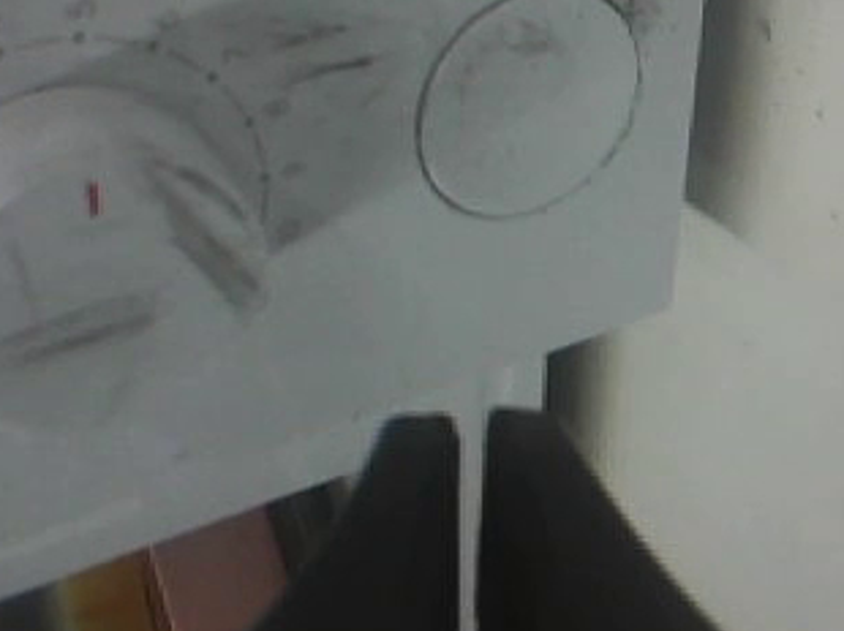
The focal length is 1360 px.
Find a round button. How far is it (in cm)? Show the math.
Position in the image: (526, 91)
Endpoints: (433, 184), (622, 20)
Size in pixels = √((622 - 433)² + (184 - 20)²) = 250 px
Physical size ≈ 3.4 cm
Depth = focal length · physical size / size in pixels = 1360 · 3.4 / 250 = 18.5 cm
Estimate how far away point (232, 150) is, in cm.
16.2
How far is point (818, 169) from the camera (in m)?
0.205
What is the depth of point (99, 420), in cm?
15.2
